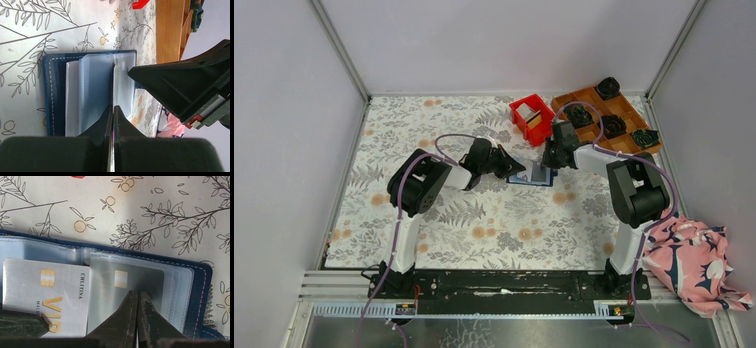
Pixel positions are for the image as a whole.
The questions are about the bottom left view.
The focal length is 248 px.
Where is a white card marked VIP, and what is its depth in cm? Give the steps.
Pixel: (40, 292)
Endpoints: (3, 294), (89, 303)
Apparent span = √((89 - 3)² + (303 - 294)²) = 86 px
Actual span ≈ 5.4 cm
Distance from the camera = focal length · actual span / apparent span = 248 · 5.4 / 86 = 15.6 cm
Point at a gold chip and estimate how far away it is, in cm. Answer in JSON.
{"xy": [123, 276], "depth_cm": 15.7}
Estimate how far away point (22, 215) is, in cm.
17.5
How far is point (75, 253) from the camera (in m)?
0.164
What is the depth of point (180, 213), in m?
0.141
